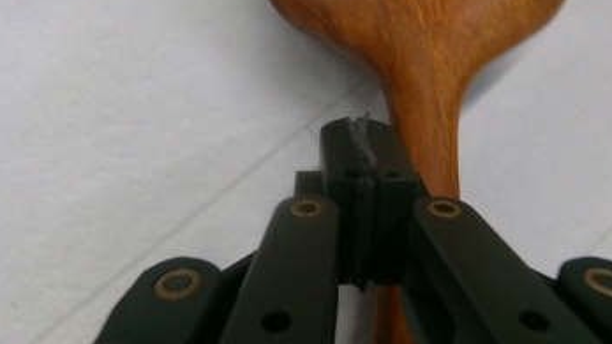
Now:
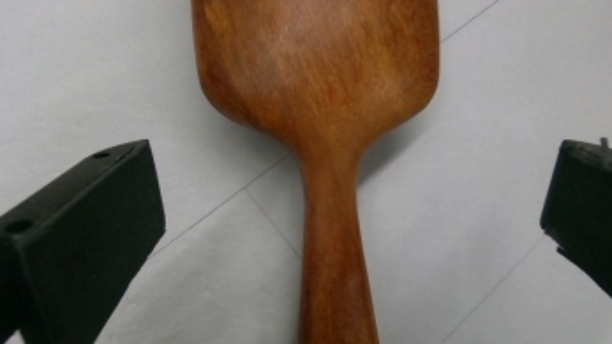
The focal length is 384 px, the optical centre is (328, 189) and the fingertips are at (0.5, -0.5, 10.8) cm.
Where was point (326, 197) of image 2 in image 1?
[425, 138]
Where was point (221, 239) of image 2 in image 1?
[278, 187]
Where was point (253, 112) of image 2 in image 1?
[335, 19]
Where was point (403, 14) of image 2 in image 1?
out of view
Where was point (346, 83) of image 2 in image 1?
out of view
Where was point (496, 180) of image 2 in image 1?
[604, 117]
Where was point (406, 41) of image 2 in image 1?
out of view
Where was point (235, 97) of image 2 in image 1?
out of view
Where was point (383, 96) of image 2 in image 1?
[508, 3]
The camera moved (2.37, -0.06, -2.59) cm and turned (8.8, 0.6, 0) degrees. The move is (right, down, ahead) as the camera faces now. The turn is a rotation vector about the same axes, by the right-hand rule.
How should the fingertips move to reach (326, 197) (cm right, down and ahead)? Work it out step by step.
Match in image 1: (425, 138)
Lens distortion: small
With the camera's turn undone = (425, 138) rotated by (-8.8, -0.6, 0) degrees = (420, 197)
Disparity in x = 420 − 326 = 94 px
Pixels from centre = 420 − 328 = 92 px
Depth = (focal length × move right − pixels from centre × move ahead) ÷ disparity = (384 × 2.37 − 92 × (-2.59)) ÷ 94 = (910.08 − (-238.28)) ÷ 94 = 1148.36 ÷ 94 = 12.2 cm
Right of the camera = (x − centre x) × depth ÷ focal length = (326 − 328) × 12.2 ÷ 384 = -0.1 cm
Down from the camera = (y − centre y) × depth ÷ focal length = (197 − 189) × 12.2 ÷ 384 = 0.3 cm
Offset = (right, down, depth) − fingertips = (-0.1, 0.3, 12.2) − (0.5, -0.5, 10.8) = (-0.6, 0.8, 1.4) cm
Is that point where the fingertips would close? maybe
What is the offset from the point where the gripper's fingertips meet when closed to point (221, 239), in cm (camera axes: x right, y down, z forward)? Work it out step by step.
Match in image 1: (278, 187)
Lens distortion: small
With the camera's turn undone = (278, 187) rotated by (-8.8, -0.6, 0) degrees = (273, 246)
Disparity in x = 273 − 221 = 52 px
Pixels from centre = 273 − 328 = -55 px
Depth = (focal length × move right − pixels from centre × move ahead) ÷ disparity = (384 × 2.37 − (-55) × (-2.59)) ÷ 52 = (910.08 − 142.45) ÷ 52 = 767.63 ÷ 52 = 14.8 cm
Right of the camera = (x − centre x) × depth ÷ focal length = (221 − 328) × 14.8 ÷ 384 = -4.1 cm
Down from the camera = (y − centre y) × depth ÷ focal length = (239 − 189) × 14.8 ÷ 384 = 1.9 cm
Offset = (right, down, depth) − fingertips = (-4.1, 1.9, 14.8) − (0.5, -0.5, 10.8) = (-4.6, 2.4, 4.0) cm
Is that point where the fingertips would close? no
